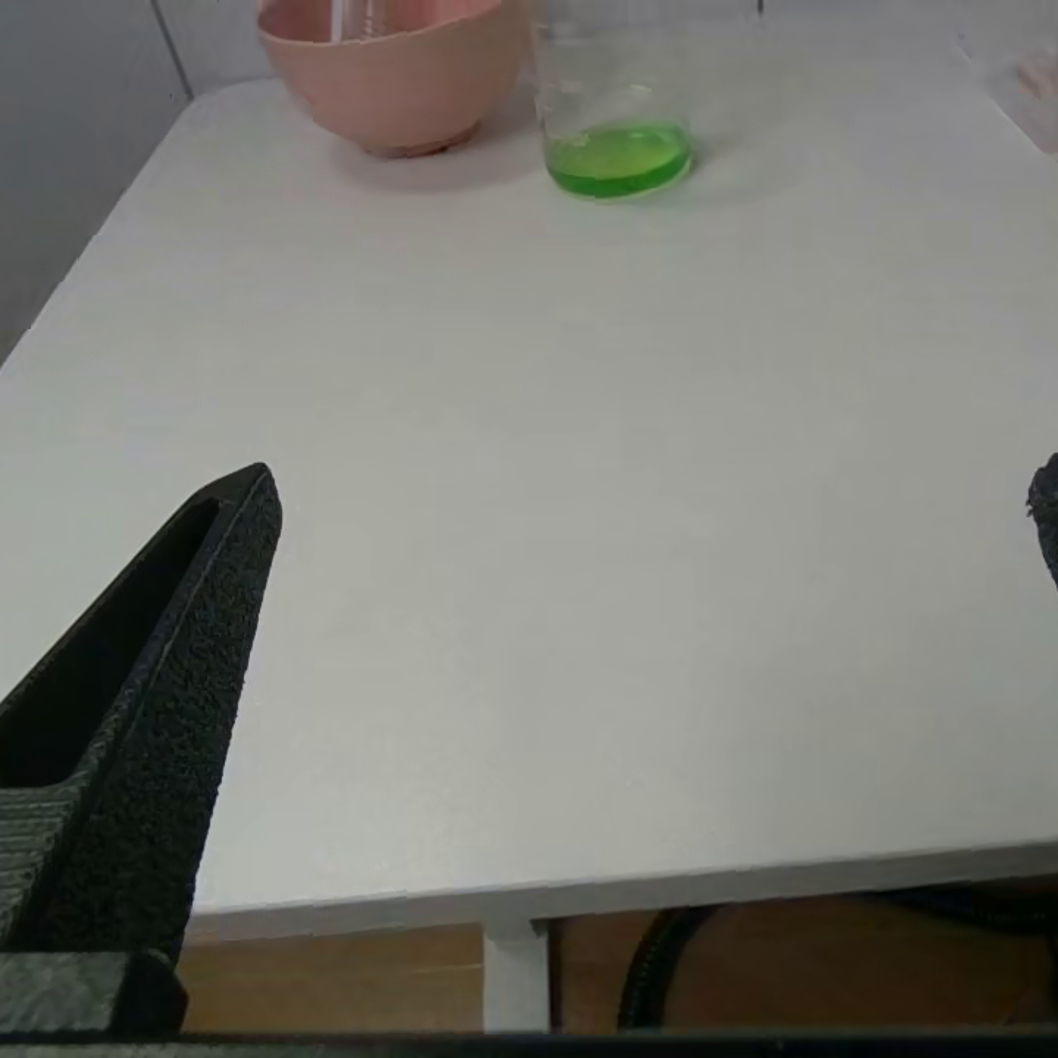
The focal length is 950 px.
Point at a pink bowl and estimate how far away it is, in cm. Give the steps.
Position in the image: (401, 90)
Opposite edges: (281, 78), (515, 78)
Size in the image = 515 − 281 = 234 px
True size ≈ 12.3 cm
Depth = focal length × true size ÷ size in the image = 950 × 12.3 ÷ 234 = 49.9 cm
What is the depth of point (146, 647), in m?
0.089
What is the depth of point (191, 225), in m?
0.499
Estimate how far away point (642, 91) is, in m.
0.445
